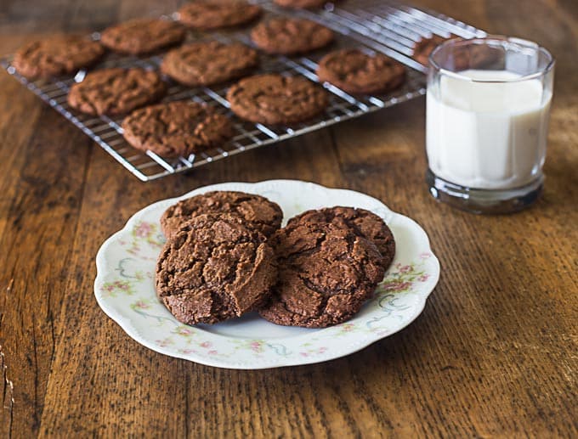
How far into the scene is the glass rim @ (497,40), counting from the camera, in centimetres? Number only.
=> 86.5
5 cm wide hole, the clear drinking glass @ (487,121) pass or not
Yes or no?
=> no
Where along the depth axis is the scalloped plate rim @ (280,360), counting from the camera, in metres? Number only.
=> 0.666
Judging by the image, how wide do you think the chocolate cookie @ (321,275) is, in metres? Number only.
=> 0.078
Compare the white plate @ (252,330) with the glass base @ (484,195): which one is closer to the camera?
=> white plate
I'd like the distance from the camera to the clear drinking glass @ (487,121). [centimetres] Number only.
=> 80.7
